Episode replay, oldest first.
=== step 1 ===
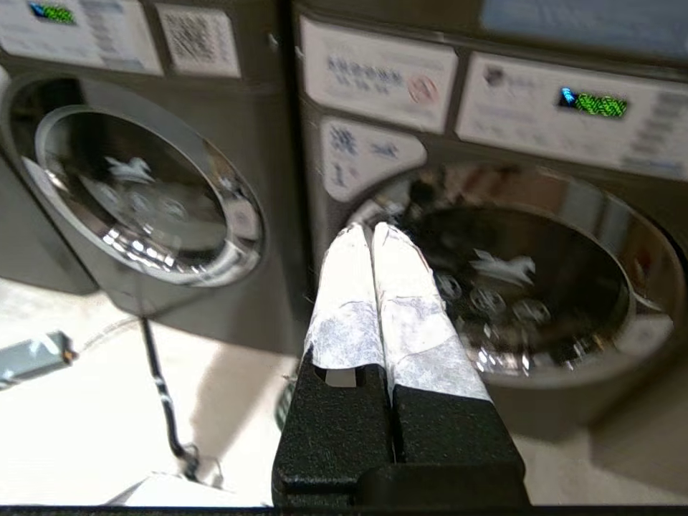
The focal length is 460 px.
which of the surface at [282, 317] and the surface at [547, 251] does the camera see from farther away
surface at [282, 317]
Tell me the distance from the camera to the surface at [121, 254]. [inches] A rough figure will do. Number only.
43
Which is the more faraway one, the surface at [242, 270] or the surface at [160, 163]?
surface at [242, 270]
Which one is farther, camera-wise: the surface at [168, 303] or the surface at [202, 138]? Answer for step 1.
surface at [168, 303]
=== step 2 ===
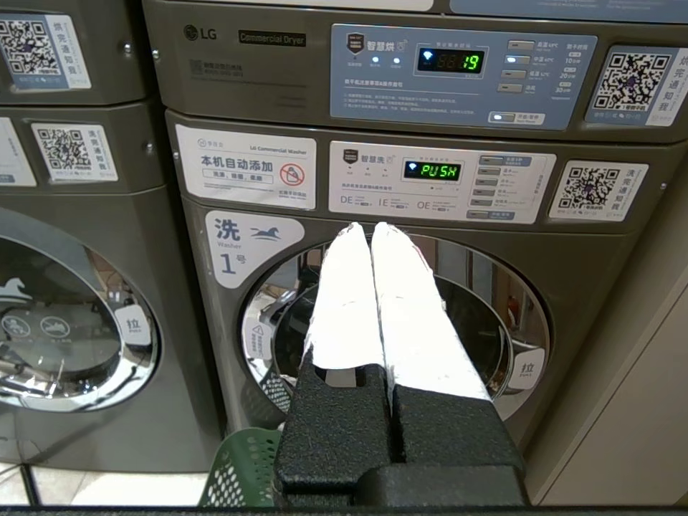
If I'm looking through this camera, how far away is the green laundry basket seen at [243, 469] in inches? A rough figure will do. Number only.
38
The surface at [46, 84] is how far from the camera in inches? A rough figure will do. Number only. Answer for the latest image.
23
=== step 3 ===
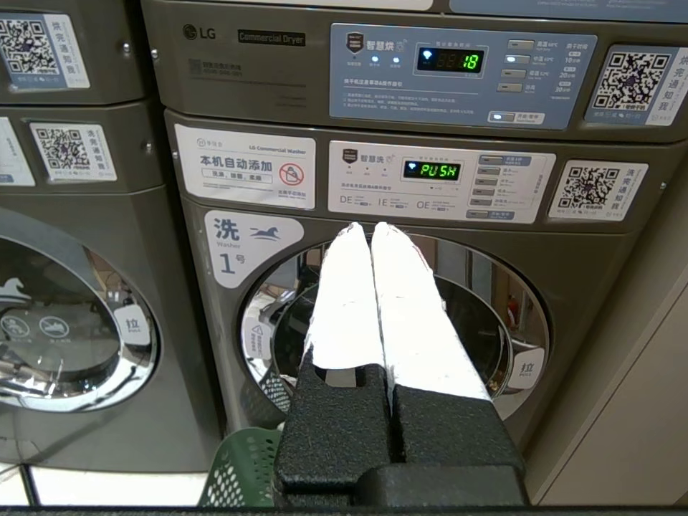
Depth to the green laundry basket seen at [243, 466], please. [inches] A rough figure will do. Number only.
38
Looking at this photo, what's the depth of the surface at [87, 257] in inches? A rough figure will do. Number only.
30
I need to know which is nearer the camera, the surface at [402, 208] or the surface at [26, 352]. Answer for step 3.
surface at [402, 208]
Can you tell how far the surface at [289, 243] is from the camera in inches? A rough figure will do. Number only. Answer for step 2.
27
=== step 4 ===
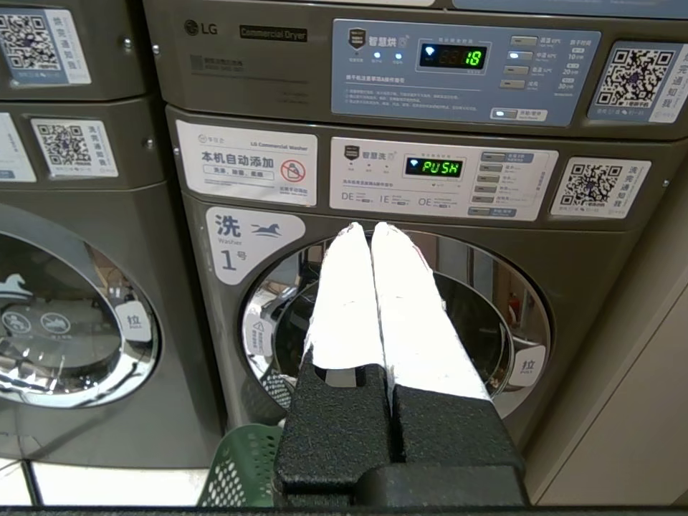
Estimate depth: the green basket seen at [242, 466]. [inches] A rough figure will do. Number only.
39
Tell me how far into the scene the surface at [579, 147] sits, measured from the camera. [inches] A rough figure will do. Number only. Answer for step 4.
22
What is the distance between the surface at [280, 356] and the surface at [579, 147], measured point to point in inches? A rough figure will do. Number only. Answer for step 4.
23
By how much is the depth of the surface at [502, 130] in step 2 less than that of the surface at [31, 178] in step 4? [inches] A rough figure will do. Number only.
4
